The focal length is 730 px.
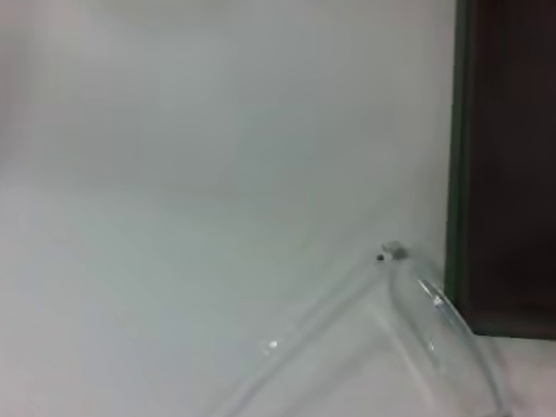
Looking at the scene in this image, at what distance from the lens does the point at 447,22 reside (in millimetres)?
296

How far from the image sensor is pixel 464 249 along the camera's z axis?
27.1cm

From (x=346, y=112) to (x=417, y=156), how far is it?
0.032 m

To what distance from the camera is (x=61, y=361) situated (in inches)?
10.49

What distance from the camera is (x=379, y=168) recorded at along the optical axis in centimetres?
28.5

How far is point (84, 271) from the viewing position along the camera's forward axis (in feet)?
0.895

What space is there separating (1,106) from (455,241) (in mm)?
180

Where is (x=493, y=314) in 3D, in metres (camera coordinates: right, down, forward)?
(0.077, 0.038, 0.267)

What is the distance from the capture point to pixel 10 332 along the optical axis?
26.7 centimetres

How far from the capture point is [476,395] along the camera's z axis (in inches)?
10.65

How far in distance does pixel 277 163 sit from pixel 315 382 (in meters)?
0.084

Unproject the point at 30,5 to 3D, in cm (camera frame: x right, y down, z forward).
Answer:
(-9.7, -7.9, 28.9)

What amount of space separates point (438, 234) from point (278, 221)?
0.199 ft

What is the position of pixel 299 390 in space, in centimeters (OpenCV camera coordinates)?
(0.8, 6.7, 26.8)

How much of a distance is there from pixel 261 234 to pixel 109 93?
0.265 ft

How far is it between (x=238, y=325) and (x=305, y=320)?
0.082ft

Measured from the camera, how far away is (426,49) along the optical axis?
11.59 inches

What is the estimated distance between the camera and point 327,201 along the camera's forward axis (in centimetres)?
28.2
